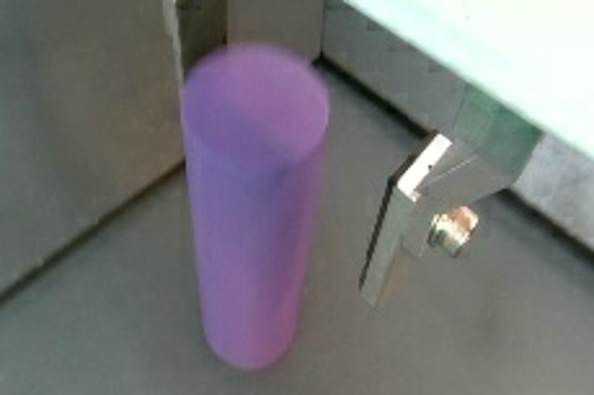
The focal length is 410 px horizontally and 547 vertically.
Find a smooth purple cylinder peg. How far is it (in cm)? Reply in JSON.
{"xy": [254, 117], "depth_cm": 13.0}
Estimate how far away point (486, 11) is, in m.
0.063
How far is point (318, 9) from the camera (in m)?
0.306
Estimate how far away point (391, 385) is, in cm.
19.7
